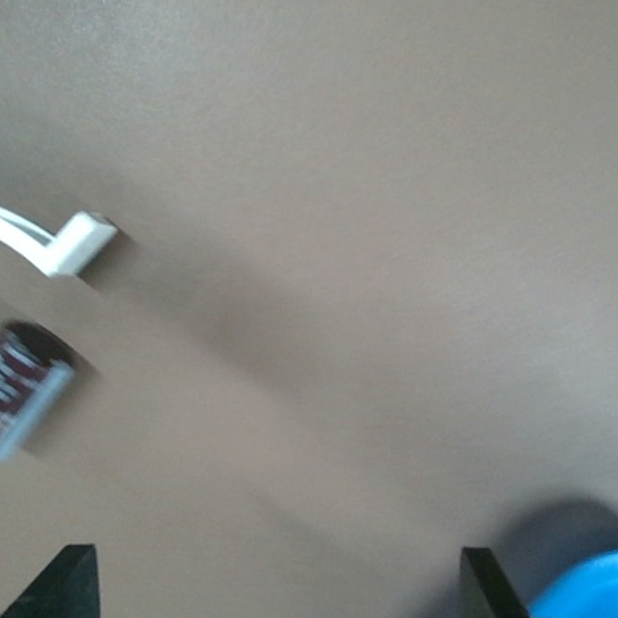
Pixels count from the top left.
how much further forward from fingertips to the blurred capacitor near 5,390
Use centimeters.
5.4 centimeters
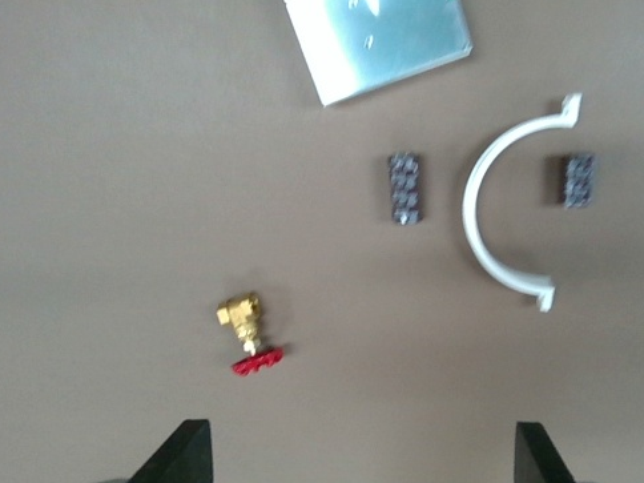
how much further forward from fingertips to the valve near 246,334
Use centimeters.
33.3 centimeters
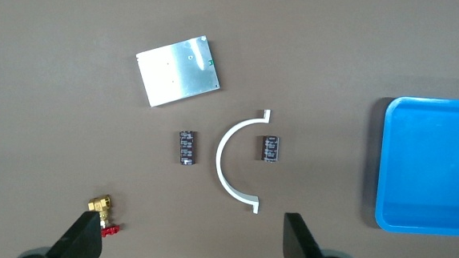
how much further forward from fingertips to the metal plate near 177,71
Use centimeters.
40.5 centimeters
